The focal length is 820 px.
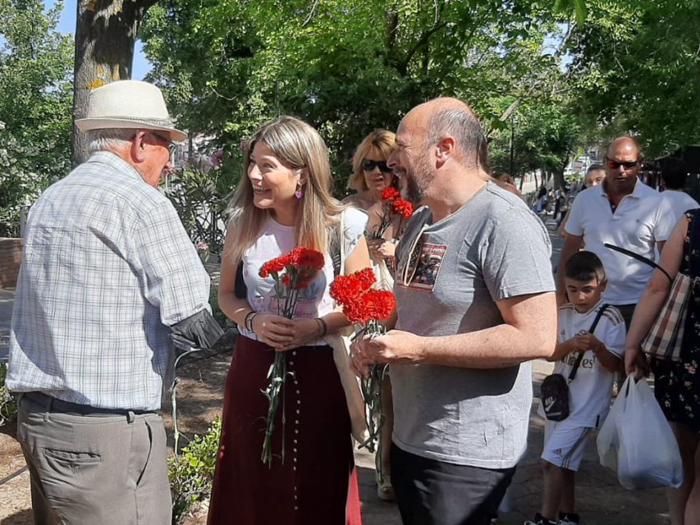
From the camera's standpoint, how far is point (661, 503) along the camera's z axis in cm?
444

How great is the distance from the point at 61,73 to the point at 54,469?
2647 cm

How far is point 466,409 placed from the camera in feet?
7.06

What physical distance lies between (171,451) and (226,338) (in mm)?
3269

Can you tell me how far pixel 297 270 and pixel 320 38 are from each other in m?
7.24

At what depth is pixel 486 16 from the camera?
318 inches

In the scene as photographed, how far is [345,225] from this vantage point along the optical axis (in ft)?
9.62

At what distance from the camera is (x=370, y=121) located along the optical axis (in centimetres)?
1017

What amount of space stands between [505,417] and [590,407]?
173 centimetres

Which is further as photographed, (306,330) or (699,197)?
(699,197)

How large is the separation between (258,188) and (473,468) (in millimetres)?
1266

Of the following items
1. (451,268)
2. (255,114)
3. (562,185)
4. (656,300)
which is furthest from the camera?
(562,185)

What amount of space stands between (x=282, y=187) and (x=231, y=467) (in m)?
1.05

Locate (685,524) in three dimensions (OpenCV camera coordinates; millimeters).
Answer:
(1335, 1046, 3354)

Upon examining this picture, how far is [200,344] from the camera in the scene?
227cm

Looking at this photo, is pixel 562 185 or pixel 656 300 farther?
pixel 562 185

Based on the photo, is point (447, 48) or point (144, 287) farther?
point (447, 48)

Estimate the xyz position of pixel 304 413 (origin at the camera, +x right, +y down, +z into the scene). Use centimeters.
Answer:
(-16, 53, 288)

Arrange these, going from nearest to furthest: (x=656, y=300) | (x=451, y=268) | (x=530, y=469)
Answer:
1. (x=451, y=268)
2. (x=656, y=300)
3. (x=530, y=469)

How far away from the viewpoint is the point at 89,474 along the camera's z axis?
91.2 inches

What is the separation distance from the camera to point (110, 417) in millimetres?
2314

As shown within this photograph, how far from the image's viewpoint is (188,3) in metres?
12.3

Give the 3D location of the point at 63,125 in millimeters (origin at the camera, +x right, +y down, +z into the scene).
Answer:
(-8688, -4149, 24299)
